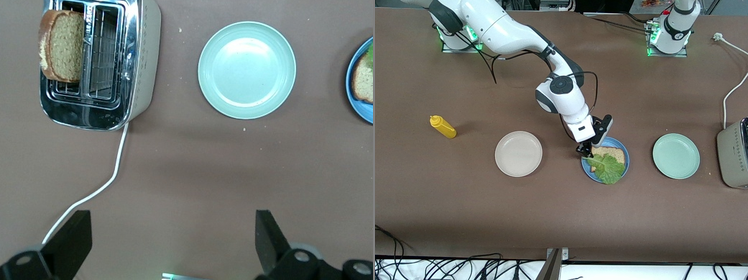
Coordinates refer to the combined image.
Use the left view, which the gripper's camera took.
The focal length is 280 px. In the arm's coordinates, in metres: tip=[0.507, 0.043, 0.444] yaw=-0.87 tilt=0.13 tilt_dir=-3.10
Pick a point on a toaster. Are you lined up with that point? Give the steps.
Toaster: pixel (97, 42)
Going straight down, the gripper lands at: (204, 98)
Offset right in the image: about -0.160 m
Offset up in the image: about 0.114 m
Image right, in the arm's axes = (cos(yaw), sin(yaw)) = (cos(-0.87), sin(-0.87)) = (0.645, -0.764)
Image up, in the arm's axes = (-sin(yaw), cos(yaw)) = (0.764, 0.645)
Move = offset right * image right + offset up * image up = -0.160 * (0.645, -0.764) + 0.114 * (0.764, 0.645) = (-0.016, 0.196) m
Goal = tip + move = (0.507, 0.043) + (-0.016, 0.196) = (0.491, 0.239) m
Length of the move = sqrt((-0.016)^2 + 0.196^2) = 0.197 m
Lined up (within 0.02 m)? 0.197 >= 0.02, so no
